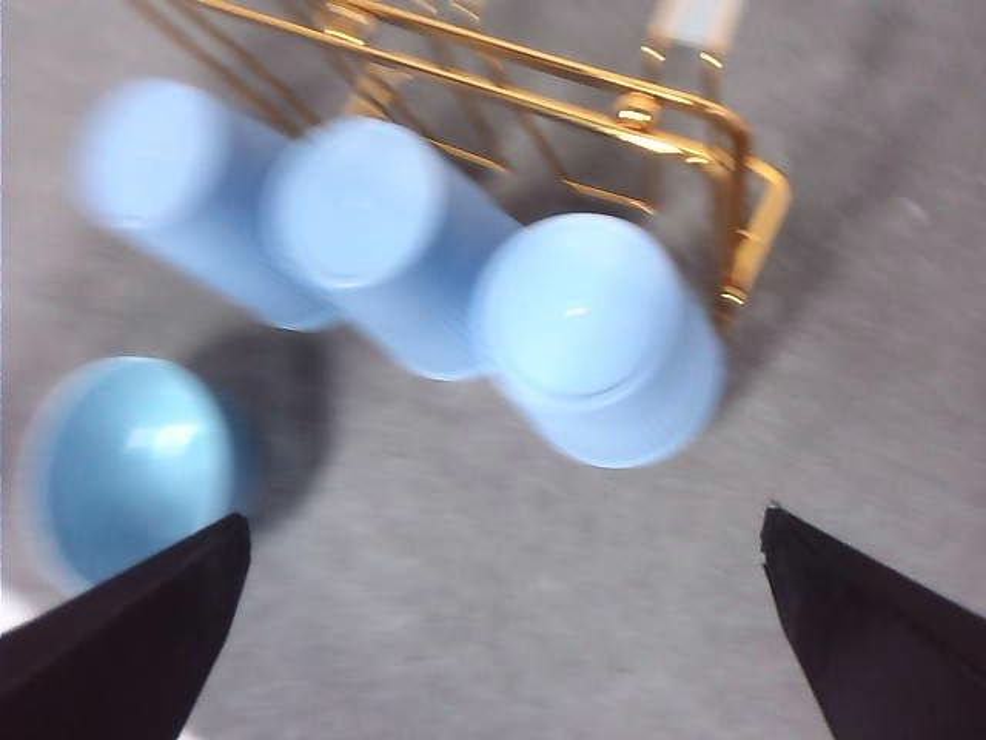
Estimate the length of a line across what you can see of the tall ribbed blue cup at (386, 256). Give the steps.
True span ~ 5.8 cm
Opposite edges: (343, 310), (456, 172)
Span in the image = sqrt((456 - 343)**2 + (310 - 172)**2) = 178 px
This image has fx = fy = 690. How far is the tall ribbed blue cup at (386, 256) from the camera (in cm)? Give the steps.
Distance = focal length * true span / span in the image = 690 * 5.8 / 178 = 22.5 cm
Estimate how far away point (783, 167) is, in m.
0.32
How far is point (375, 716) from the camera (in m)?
0.35
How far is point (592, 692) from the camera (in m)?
0.32
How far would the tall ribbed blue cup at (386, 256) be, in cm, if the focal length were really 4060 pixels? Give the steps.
Distance = focal length * true span / span in the image = 4060 * 5.8 / 178 = 132.3 cm
